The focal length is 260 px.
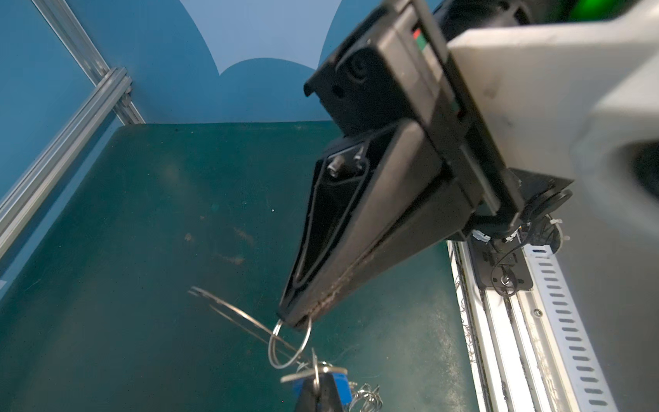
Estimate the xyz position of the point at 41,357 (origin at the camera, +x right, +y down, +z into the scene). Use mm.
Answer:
(-407, 197, 324)

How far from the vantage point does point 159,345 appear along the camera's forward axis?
0.333 meters

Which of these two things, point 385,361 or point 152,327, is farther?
point 152,327

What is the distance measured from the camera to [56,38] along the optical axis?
50.6 centimetres

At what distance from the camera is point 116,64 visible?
0.573 metres

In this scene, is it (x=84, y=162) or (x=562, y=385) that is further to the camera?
(x=84, y=162)

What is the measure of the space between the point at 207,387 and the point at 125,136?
1.869 ft

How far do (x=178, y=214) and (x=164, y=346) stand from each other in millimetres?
218

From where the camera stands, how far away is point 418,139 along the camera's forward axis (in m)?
0.096

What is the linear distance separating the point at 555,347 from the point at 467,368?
0.119 m

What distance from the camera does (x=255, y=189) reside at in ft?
1.637

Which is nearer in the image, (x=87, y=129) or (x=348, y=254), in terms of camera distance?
(x=348, y=254)

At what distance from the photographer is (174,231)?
17.49 inches

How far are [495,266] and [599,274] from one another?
0.509 ft

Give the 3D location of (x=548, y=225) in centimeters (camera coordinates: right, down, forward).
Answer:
(35.2, 3.2, 43.9)

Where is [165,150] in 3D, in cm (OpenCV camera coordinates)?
(-36.3, -11.0, 57.0)

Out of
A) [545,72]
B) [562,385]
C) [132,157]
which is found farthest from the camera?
[132,157]

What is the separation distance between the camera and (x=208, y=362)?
1.054 ft

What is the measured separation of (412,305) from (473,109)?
318mm

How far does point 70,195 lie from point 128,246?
19.5 cm

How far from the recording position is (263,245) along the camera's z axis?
0.424 meters

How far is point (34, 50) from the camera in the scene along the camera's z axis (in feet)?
1.537

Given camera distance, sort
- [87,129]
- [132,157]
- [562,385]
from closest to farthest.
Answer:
[562,385]
[87,129]
[132,157]
